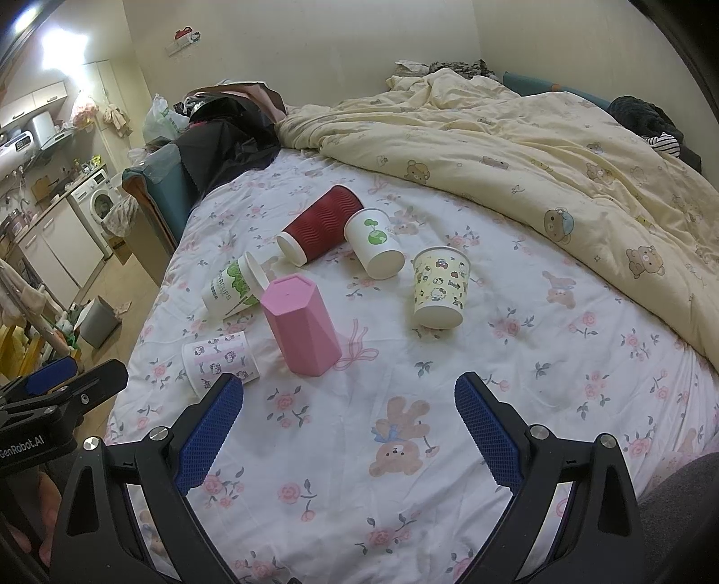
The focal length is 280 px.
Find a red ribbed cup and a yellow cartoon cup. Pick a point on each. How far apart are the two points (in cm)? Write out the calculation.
Red ribbed cup: pixel (321, 229), depth ≈ 39.8 cm
Yellow cartoon cup: pixel (441, 288), depth ≈ 26.9 cm
Difference across the image ≈ 16.1 cm
Depth difference = 39.8 - 26.9 = 12.9 cm
Distance = √(difference across the image² + depth difference²) = √(16.1² + 12.9²) = 20.6 cm
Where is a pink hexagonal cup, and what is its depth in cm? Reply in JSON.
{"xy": [301, 326], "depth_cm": 23.9}
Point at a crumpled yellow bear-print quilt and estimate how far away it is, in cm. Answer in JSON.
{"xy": [562, 148], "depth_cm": 41.3}
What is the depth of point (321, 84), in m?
1.205
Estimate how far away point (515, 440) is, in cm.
6.4
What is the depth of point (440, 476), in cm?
18.1
